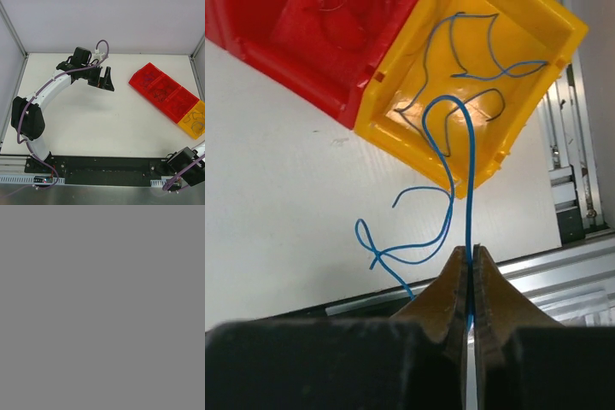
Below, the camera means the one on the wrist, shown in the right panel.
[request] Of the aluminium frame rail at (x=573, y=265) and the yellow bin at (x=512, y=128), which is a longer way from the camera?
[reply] the aluminium frame rail
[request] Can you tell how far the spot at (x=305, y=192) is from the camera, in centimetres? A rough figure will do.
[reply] 41cm
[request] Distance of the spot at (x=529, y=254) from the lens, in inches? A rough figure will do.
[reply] 16in
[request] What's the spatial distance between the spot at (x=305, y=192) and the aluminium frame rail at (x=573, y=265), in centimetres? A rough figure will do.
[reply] 31cm
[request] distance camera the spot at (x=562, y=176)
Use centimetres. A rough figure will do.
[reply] 40cm
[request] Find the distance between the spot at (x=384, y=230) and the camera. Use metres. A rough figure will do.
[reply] 0.41m
